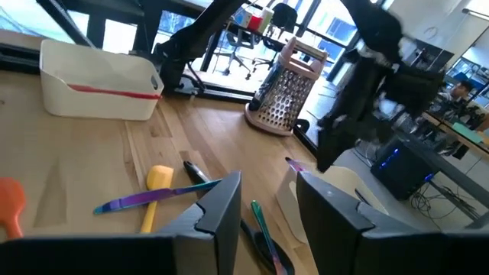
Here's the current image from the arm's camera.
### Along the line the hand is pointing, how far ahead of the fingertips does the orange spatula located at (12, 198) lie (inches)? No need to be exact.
About 6 in

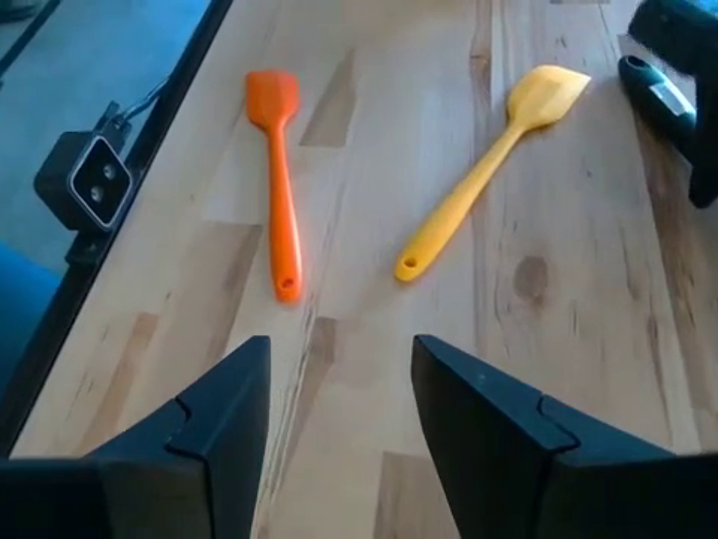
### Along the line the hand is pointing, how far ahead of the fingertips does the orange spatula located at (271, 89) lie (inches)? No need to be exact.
About 11 in

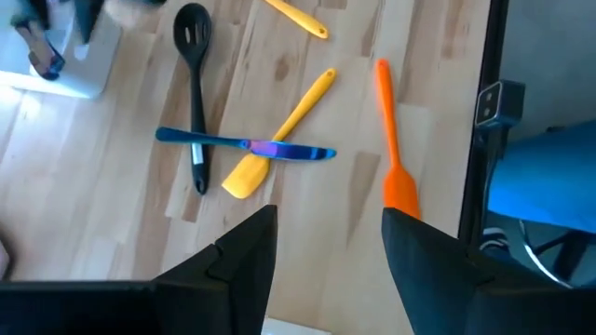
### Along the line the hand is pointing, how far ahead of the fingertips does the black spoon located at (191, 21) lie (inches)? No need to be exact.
About 14 in

